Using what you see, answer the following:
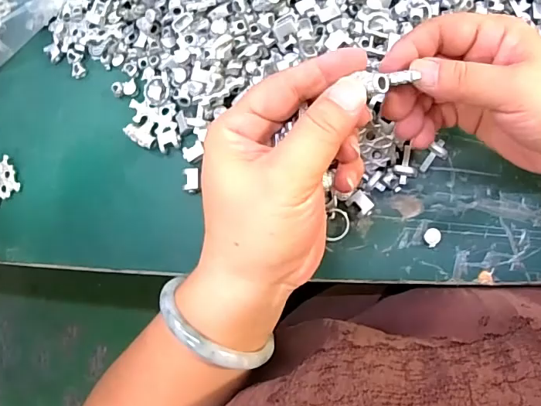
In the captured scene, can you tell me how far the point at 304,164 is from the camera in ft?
0.627

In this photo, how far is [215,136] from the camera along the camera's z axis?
21.4 centimetres

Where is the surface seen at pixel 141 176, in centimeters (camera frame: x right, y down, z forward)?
(-9.1, -1.9, 32.5)

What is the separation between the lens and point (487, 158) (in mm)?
279

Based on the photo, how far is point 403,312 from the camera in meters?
0.291

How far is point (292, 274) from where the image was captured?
218mm

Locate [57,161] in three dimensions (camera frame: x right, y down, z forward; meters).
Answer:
(-0.169, -0.034, 0.346)

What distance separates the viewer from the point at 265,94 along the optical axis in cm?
21.1

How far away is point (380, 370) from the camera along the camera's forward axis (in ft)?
0.699

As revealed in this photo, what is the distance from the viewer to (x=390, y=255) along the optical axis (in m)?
0.287

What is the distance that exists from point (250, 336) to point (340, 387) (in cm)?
5.4

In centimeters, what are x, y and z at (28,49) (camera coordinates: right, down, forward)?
(-21.5, -13.4, 36.2)

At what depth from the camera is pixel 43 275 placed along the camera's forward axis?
1.093 metres
